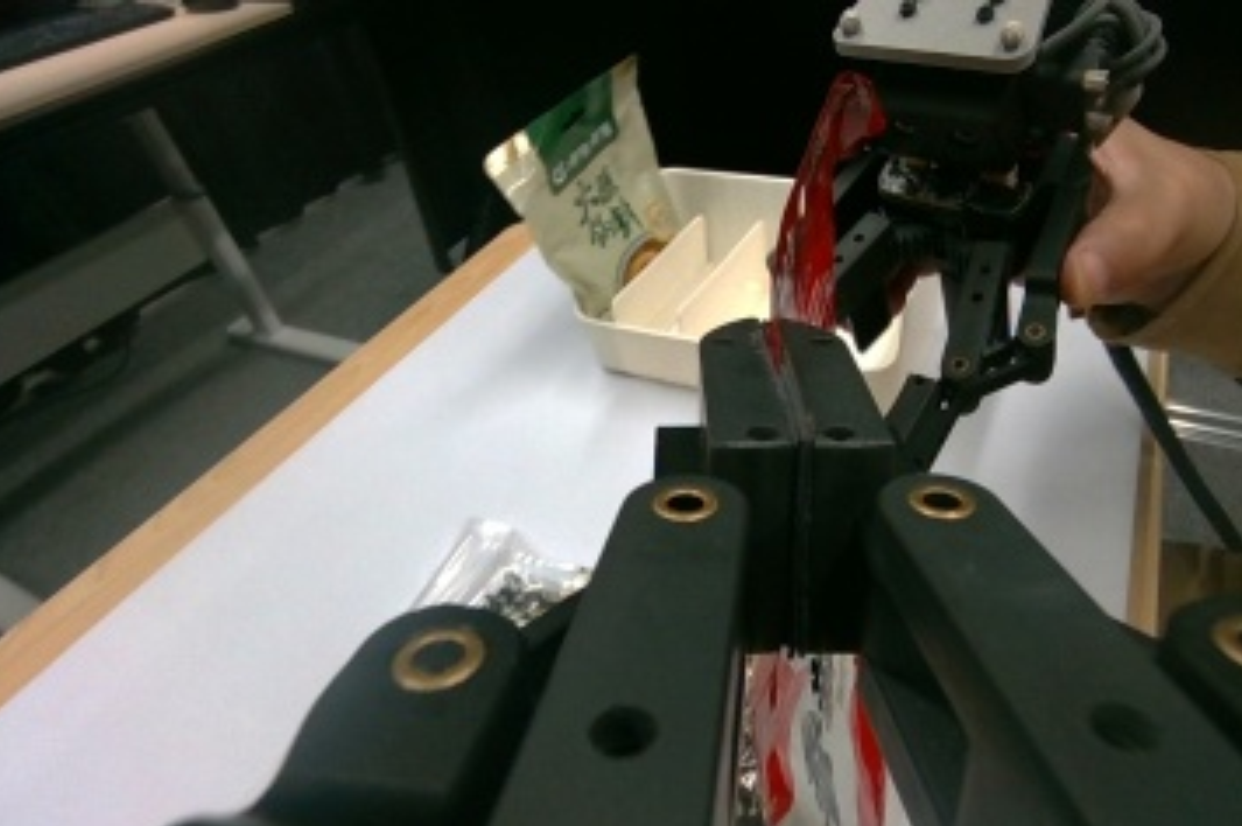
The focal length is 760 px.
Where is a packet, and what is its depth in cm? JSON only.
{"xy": [575, 166], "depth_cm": 48.2}
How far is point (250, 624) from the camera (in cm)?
40.7
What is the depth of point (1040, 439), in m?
0.446
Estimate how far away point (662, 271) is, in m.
0.538
